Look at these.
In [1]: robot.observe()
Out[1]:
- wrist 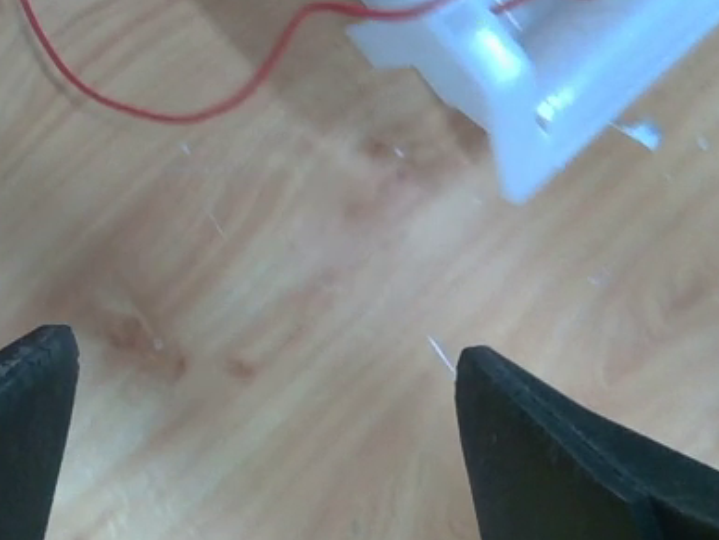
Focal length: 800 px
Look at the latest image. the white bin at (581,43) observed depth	20.5 centimeters
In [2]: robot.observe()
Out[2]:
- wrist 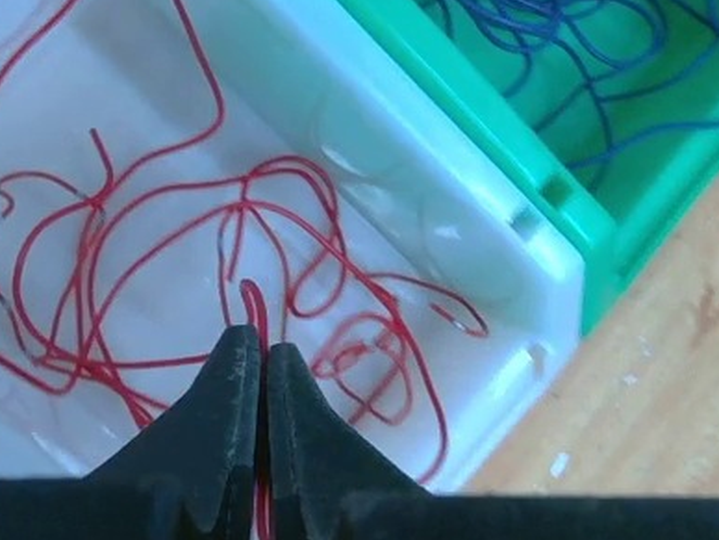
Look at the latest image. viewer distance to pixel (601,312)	22.1 centimeters
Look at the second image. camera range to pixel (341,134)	20.7 centimeters
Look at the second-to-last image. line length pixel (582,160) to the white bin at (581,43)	5.8 centimeters
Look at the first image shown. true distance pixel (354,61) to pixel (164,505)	14.9 centimeters
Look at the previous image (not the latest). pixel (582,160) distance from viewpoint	25.6 centimeters
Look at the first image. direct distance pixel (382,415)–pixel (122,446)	8.3 centimeters
